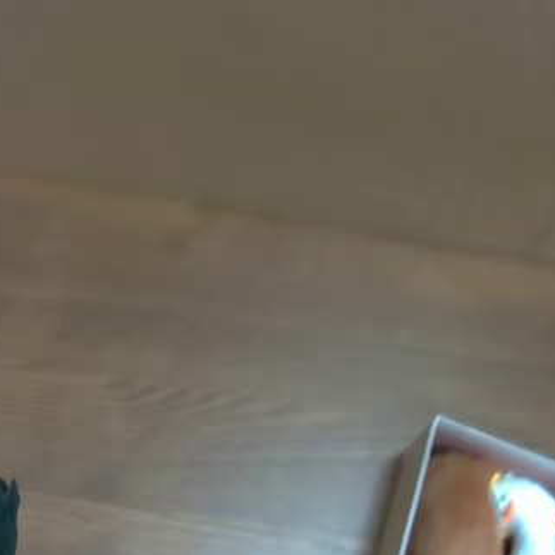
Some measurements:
Is the gripper currently to the right of the brown plush toy at (459, 531), so that it must move left?
no
Forward distance along the gripper's pointing direction, fingertips to the brown plush toy at (459, 531)? No need to be exact.
About 241 mm, forward only.
What up/down adjustment of the end effector, in its own frame, centers it on the brown plush toy at (459, 531)? No need to be exact.
Target offset 271 mm down.
